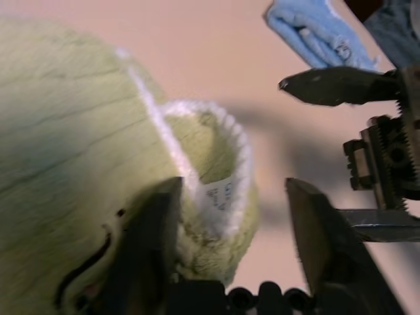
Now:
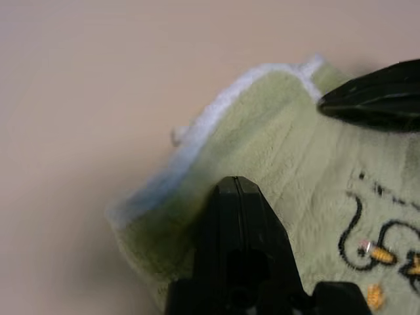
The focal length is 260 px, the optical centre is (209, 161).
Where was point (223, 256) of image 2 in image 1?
on the gripper
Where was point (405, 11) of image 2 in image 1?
[260, 48]
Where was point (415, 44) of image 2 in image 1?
[257, 79]
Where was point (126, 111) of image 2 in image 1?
out of view
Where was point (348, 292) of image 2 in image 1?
on the gripper
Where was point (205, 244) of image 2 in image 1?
on the gripper
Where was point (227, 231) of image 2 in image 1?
on the gripper
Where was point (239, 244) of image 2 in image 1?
on the gripper
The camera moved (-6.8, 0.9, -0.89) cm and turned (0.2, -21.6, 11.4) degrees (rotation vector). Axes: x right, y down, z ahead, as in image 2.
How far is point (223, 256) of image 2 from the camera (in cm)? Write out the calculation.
In image 1: it moves with the camera, so can't triangulate
Estimated depth ≈ 7.2 cm
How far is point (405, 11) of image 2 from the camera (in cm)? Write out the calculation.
In image 1: (260, 48)
Lens distortion: small
Without the rotation = (260, 48) rotated by (-0.2, 21.6, -11.4) degrees = (346, 13)
Disparity in x = 346 - 405 = -59 px
Pixels from centre = 346 - 209 = 137 px
Depth = (focal length · move right - pixels from centre · move ahead) / disparity = (260 · (-6.8) - 137 · (-0.89)) / (-59) = (-1768 - (-121.93)) / (-59) = -1646.07 / (-59) = 27.9 cm
